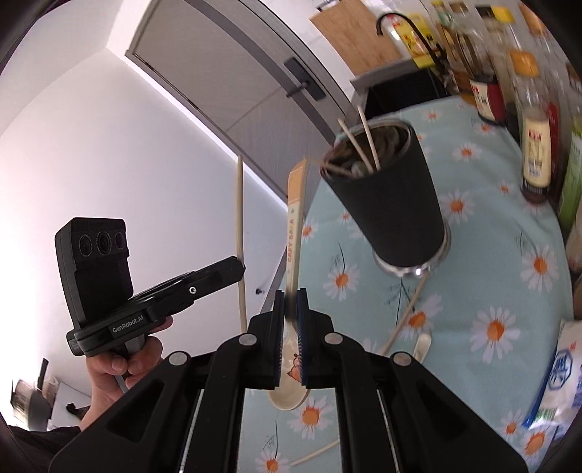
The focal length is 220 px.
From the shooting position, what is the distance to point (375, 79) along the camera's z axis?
750 mm

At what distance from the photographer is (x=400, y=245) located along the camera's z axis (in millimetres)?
228

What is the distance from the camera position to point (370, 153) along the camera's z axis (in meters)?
0.23

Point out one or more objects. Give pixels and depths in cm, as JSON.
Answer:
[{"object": "cup", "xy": [389, 204], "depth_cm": 18.5}, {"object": "cream spoon", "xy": [295, 225], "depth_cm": 12.6}]

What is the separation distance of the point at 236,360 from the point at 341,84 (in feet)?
3.93

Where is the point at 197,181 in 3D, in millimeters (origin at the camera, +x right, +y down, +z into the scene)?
(-621, -409, 1399)

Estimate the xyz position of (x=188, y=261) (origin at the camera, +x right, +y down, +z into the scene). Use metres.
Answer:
(-0.641, 0.123, 1.324)

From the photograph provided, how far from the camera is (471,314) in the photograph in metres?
0.17

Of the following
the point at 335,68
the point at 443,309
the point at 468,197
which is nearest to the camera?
the point at 443,309

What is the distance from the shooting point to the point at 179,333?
1192 mm

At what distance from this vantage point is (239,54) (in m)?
0.88

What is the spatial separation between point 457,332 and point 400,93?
3.205 ft

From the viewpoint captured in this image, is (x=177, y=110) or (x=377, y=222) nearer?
(x=377, y=222)

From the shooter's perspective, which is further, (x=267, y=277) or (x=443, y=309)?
(x=267, y=277)

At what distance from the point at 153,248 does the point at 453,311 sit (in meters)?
1.38

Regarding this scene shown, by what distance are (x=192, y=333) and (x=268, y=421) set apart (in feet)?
3.97

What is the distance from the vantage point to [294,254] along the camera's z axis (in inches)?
4.88

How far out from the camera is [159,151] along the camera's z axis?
3.913ft
